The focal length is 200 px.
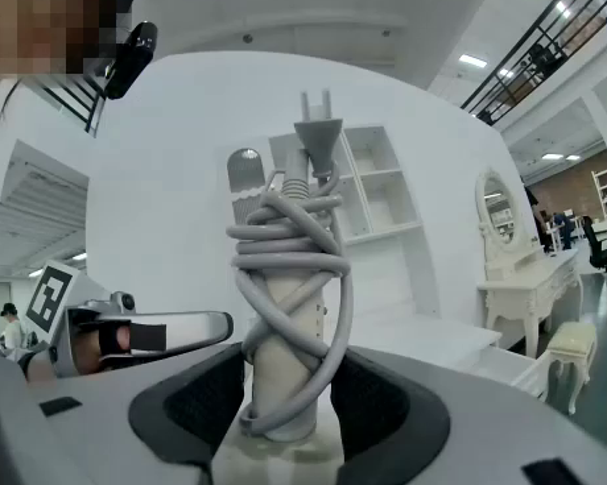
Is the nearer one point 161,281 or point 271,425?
point 271,425

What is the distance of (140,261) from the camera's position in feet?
3.535

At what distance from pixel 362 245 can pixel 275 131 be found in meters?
0.937

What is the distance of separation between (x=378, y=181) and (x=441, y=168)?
0.676m

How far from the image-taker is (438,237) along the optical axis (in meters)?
1.218

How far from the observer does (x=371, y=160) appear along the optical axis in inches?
50.04

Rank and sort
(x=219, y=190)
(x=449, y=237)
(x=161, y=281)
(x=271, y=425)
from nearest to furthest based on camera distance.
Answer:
(x=271, y=425) < (x=219, y=190) < (x=161, y=281) < (x=449, y=237)

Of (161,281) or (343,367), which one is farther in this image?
(161,281)

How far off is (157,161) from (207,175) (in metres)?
0.463

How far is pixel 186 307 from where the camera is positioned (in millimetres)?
1059

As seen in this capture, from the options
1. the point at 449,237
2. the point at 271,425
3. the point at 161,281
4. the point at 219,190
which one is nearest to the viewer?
the point at 271,425

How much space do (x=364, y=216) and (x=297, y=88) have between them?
3.767 ft

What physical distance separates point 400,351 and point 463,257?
954 millimetres

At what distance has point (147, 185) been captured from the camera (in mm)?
1151

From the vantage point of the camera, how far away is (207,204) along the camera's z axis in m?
1.143

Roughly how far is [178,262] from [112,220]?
0.684m

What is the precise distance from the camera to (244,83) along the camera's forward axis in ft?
4.251

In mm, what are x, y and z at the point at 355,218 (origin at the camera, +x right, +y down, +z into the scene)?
(288, -136, 1088)

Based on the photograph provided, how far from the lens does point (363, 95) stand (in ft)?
4.470

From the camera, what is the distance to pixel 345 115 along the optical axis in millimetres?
1303

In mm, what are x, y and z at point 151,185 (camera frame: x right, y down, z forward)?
(-1059, -415, 1153)

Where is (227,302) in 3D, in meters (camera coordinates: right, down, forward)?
(-0.422, 0.335, 1.035)
